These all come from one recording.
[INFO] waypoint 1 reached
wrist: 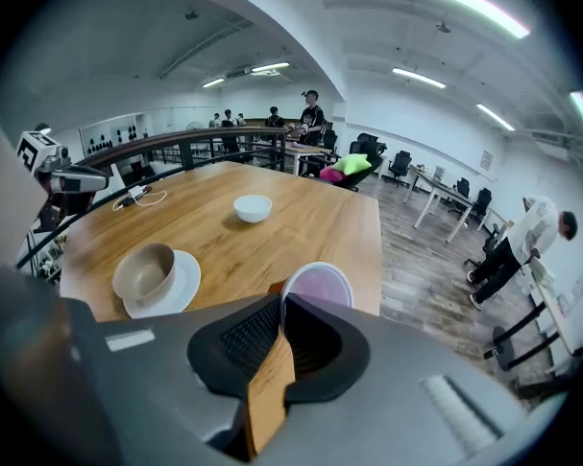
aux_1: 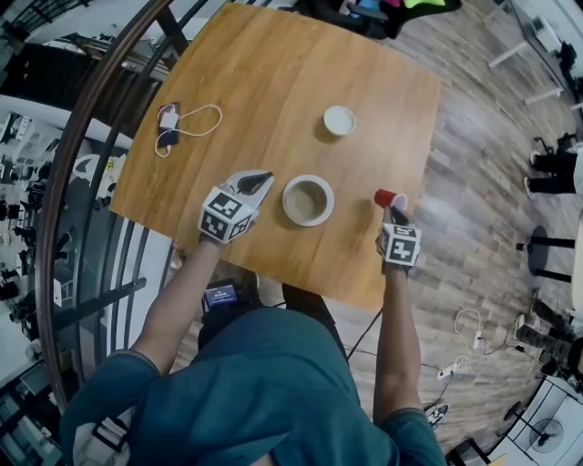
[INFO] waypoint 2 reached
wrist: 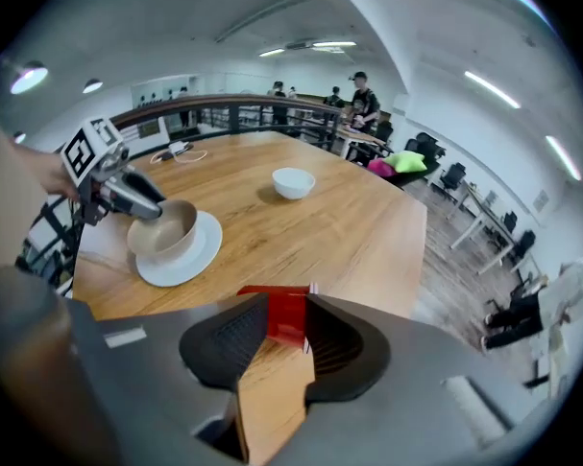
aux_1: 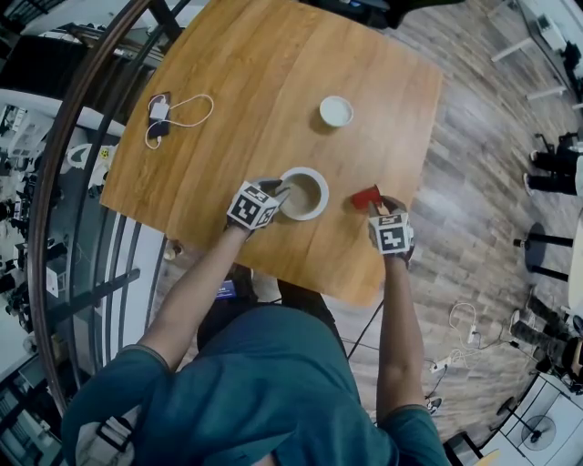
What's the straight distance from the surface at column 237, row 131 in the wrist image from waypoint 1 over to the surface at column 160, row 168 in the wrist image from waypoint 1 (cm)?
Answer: 456 cm
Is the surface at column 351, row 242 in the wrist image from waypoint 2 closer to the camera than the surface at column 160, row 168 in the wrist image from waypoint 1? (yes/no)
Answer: yes
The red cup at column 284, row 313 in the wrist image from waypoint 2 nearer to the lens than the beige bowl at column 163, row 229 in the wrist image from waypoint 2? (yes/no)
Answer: yes
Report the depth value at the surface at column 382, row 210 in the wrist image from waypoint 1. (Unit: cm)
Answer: 235 cm
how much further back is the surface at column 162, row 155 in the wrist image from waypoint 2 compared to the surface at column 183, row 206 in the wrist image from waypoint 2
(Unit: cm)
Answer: 21 cm
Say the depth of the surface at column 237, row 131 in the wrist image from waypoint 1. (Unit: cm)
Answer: 98 cm
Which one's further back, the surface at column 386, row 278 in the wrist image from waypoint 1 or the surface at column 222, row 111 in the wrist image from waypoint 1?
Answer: the surface at column 222, row 111 in the wrist image from waypoint 1
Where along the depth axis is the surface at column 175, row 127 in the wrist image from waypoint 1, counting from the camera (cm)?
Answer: 382 cm
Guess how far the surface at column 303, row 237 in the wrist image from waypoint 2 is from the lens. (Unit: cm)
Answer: 27 cm
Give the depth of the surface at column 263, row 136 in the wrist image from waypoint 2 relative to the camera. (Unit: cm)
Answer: 72 cm
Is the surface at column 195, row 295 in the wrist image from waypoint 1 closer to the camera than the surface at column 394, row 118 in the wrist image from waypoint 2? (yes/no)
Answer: yes
